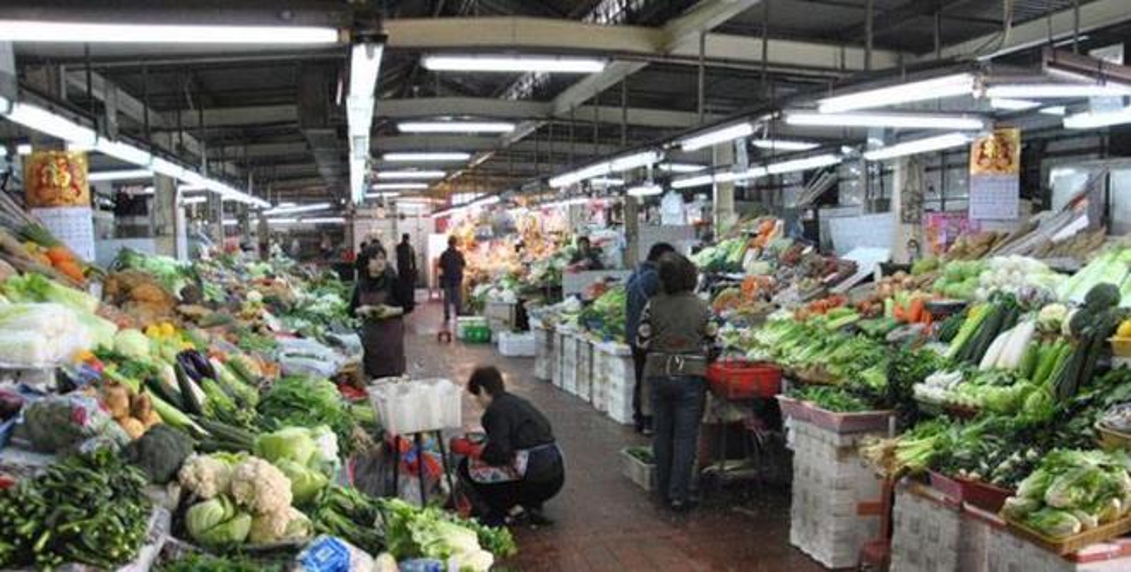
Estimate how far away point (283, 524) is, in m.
2.803
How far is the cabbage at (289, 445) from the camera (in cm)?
343.6
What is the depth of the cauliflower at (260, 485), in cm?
280.7
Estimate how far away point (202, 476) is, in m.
2.793
